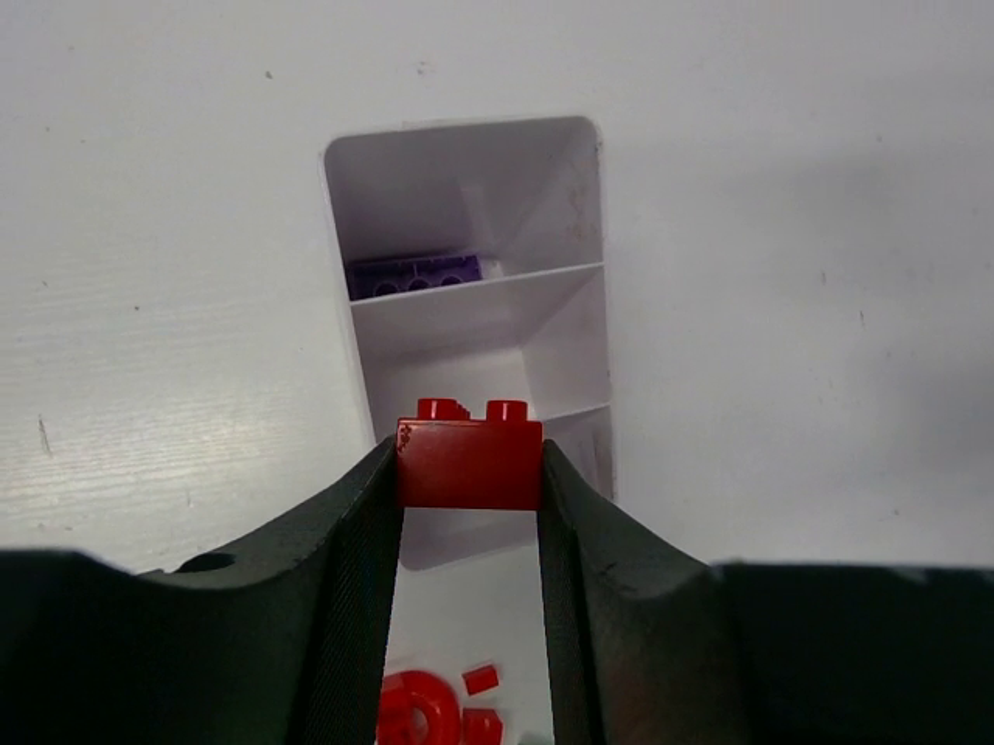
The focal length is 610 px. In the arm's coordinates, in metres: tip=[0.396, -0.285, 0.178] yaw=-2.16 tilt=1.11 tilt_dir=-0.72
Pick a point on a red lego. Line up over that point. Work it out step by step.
Red lego: pixel (460, 461)
Spot straight below the gripper: (470, 448)
Gap right in the image ≈ -0.006 m
Gap up in the image ≈ -0.005 m
Image right, in the arm's axes = (cos(yaw), sin(yaw)) = (cos(-2.16), sin(-2.16)) = (-0.556, -0.831)
Image up, in the arm's axes = (-sin(yaw), cos(yaw)) = (0.831, -0.556)
Move = gap right × image right + gap up × image up = -0.006 × (-0.556, -0.831) + (-0.005) × (0.831, -0.556) = (-0.001, 0.008) m
New position = tip + move = (0.396, -0.285) + (-0.001, 0.008) = (0.395, -0.277) m
Distance to move = √((-0.001)² + 0.008²) = 0.008 m
Lined up to begin with (within 0.02 m)? 0.008 < 0.02, so yes
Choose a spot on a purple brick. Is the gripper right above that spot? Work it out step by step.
Purple brick: pixel (389, 275)
Spot straight below the gripper: (470, 448)
Gap right in the image ≈ -0.014 m
Gap up in the image ≈ 0.094 m
Image right, in the arm's axes = (cos(yaw), sin(yaw)) = (cos(-2.16), sin(-2.16)) = (-0.556, -0.831)
Image up, in the arm's axes = (-sin(yaw), cos(yaw)) = (0.831, -0.556)
Move = gap right × image right + gap up × image up = -0.014 × (-0.556, -0.831) + 0.094 × (0.831, -0.556) = (0.086, -0.041) m
New position = tip + move = (0.396, -0.285) + (0.086, -0.041) = (0.482, -0.326) m
Distance to move = √(0.086² + (-0.041)²) = 0.095 m
Lined up (within 0.02 m)? 0.095 ≥ 0.02, so no
